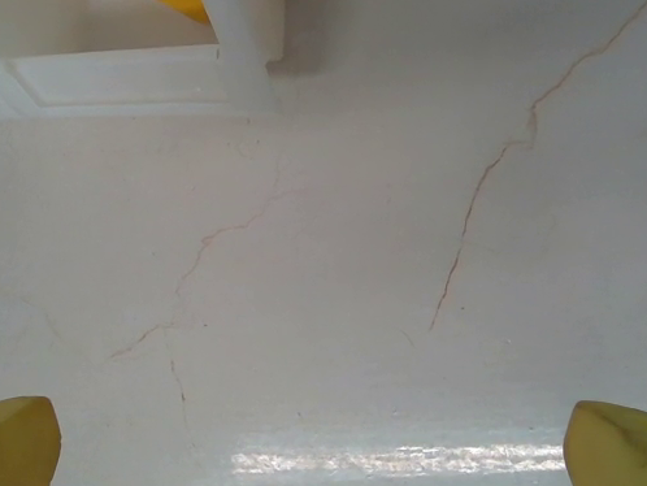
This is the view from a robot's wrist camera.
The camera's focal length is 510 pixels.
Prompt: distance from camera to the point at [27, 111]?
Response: The camera is separated from the point at [27, 111] by 21 cm.

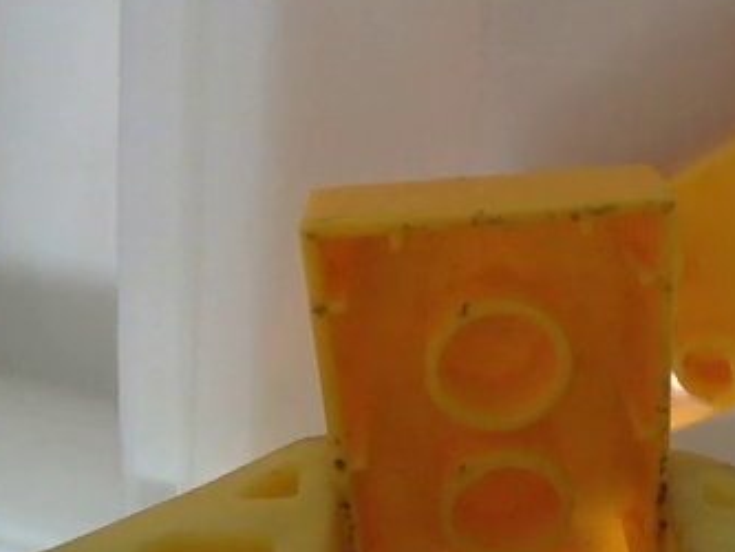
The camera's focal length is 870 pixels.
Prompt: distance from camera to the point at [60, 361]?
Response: The camera is separated from the point at [60, 361] by 22 cm.

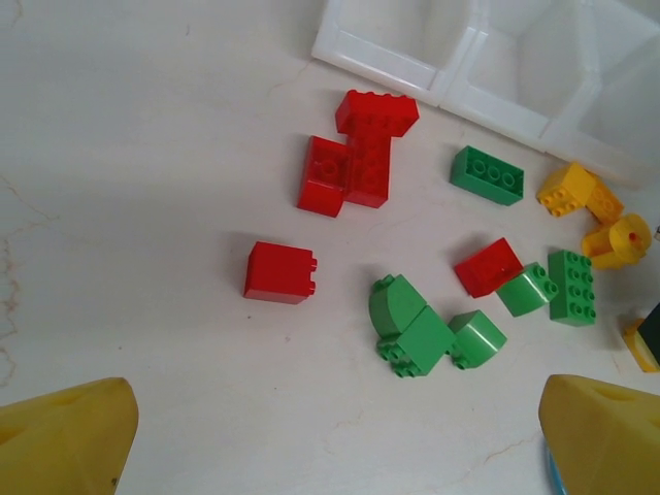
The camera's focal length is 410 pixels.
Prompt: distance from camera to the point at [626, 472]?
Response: The camera is separated from the point at [626, 472] by 7 cm.

